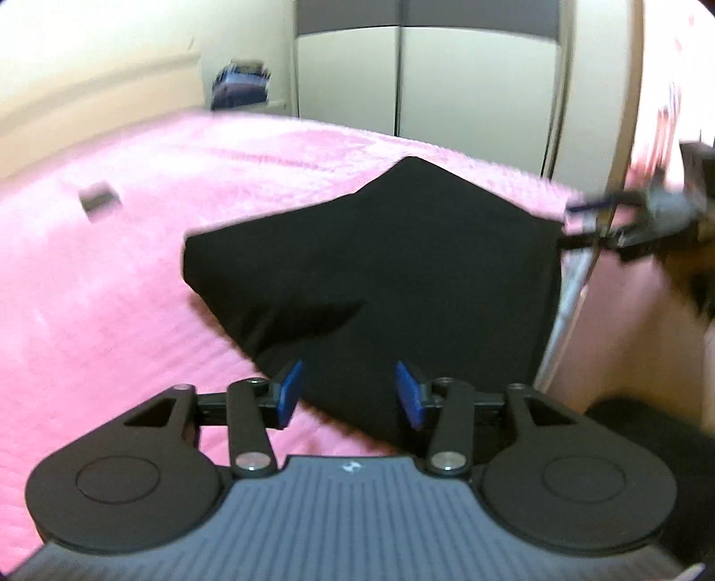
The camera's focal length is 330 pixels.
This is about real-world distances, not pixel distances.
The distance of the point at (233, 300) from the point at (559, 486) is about 0.239 metres.
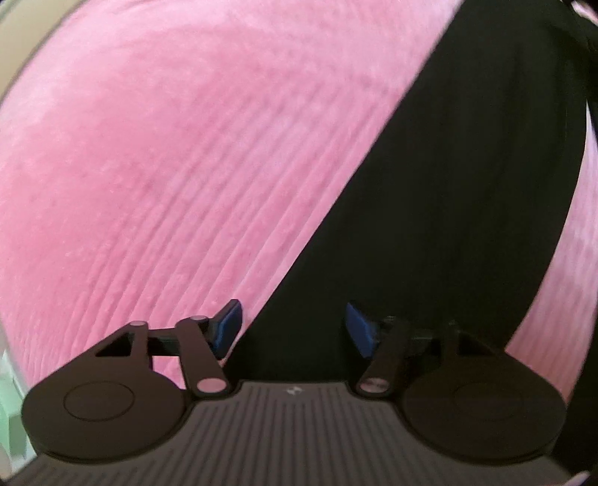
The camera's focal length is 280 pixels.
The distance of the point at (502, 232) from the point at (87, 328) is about 0.380 metres.
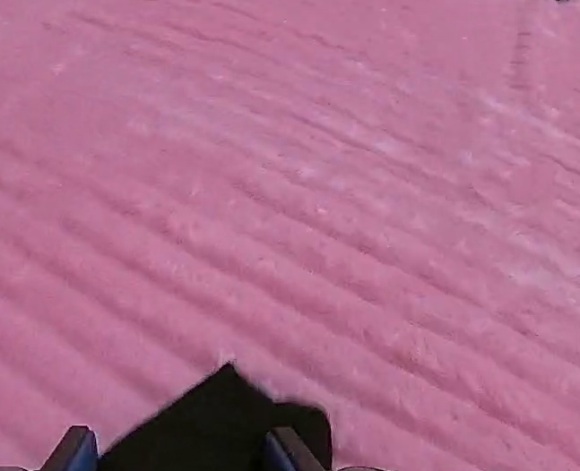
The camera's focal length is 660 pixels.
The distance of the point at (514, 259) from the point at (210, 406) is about 0.129 metres.
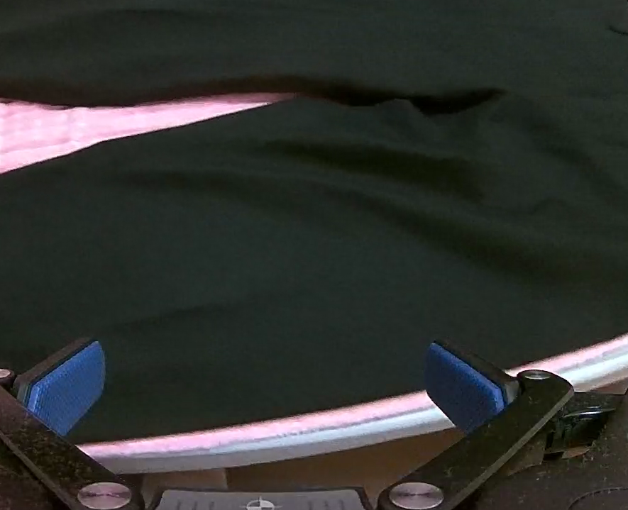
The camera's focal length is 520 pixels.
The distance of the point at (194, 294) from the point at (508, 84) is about 0.329 metres.
